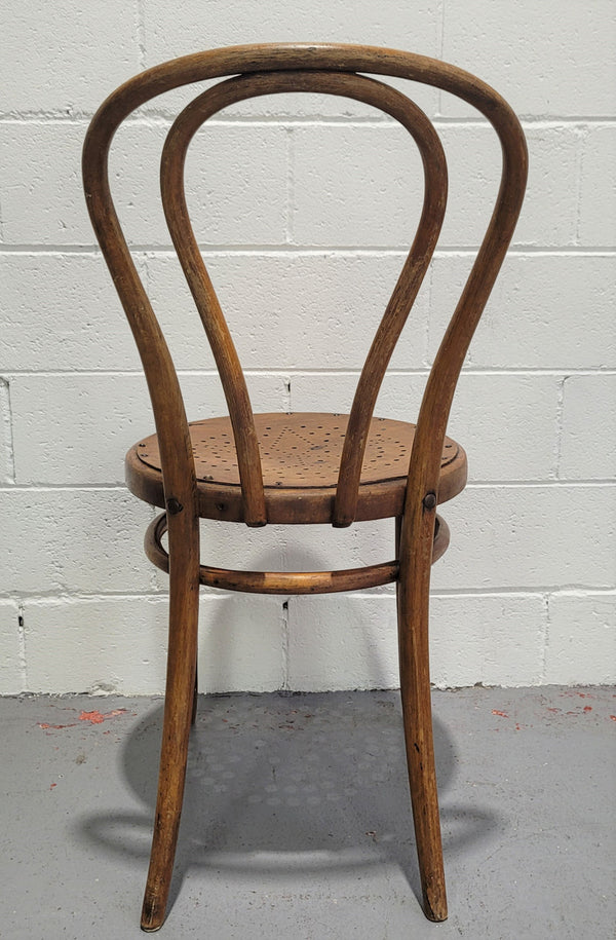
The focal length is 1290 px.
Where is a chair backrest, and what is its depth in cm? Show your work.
Location: (330, 81)
Opposite edges: (264, 521), (317, 48)
Apparent size = sqrt((317 - 264)^2 + (521 - 48)^2) = 476 px
Physical size ≈ 45.3 cm
Depth = focal length * physical size / apparent size = 1290 * 45.3 / 476 = 122.8 cm
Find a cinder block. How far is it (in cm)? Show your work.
Location: (391, 186)
Opposite edges: (295, 186), (574, 186)
Apparent size = 574 - 295 = 279 px
Physical size ≈ 38.4 cm
Depth = focal length * physical size / apparent size = 1290 * 38.4 / 279 = 177.5 cm
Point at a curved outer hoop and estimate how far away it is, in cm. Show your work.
Location: (141, 302)
Opposite edges: (223, 51), (424, 544)
Apparent size = sqrt((424 - 223)^2 + (544 - 51)^2) = 532 px
Physical size ≈ 51.3 cm
Depth = focal length * physical size / apparent size = 1290 * 51.3 / 532 = 124.4 cm
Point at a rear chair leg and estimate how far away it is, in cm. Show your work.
Location: (175, 714)
Opposite edges: (153, 930), (190, 517)
Apparent size = sqrt((190 - 153)^2 + (930 - 517)^2) = 415 px
Physical size ≈ 44.8 cm
Depth = focal length * physical size / apparent size = 1290 * 44.8 / 415 = 139.3 cm
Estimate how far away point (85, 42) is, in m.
1.707
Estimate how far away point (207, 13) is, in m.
1.701
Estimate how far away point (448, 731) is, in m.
1.814
